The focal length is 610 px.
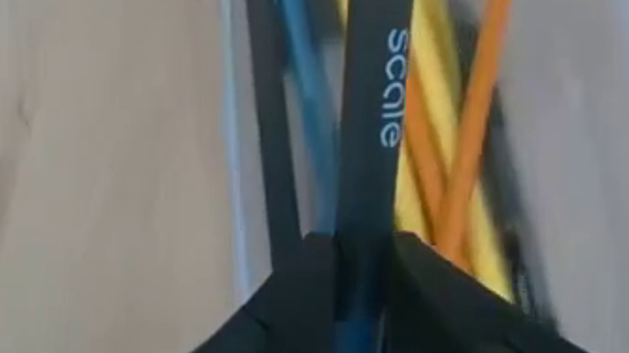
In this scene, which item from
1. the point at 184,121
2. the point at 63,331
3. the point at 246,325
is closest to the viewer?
the point at 246,325

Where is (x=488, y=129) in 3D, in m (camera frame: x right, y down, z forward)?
(0.059, -0.016, 0.210)

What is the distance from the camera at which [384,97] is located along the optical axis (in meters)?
0.09

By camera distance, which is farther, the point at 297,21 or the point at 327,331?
the point at 297,21

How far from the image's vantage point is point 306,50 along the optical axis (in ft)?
0.68

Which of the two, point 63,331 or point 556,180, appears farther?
point 556,180

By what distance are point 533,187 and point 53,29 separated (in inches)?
6.83

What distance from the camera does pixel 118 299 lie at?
186 mm

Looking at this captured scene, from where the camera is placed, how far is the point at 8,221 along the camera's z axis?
0.19 m

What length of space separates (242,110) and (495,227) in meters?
0.09

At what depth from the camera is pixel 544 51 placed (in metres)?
0.22

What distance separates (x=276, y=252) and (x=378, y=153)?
0.10 meters

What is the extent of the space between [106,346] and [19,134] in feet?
0.25

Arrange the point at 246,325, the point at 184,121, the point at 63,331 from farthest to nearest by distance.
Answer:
the point at 184,121 → the point at 63,331 → the point at 246,325

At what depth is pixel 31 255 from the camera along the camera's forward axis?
18.8 cm

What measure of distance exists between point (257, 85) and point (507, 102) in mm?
86

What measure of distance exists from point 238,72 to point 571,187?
118mm

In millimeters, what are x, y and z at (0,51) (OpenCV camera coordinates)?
(-109, -43, 209)

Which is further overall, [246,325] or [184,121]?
[184,121]

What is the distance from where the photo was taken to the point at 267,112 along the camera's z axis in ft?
0.67

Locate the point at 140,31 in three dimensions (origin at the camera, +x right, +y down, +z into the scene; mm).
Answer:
(-61, -51, 214)

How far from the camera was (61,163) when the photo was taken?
198 millimetres

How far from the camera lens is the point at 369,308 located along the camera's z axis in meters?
0.10
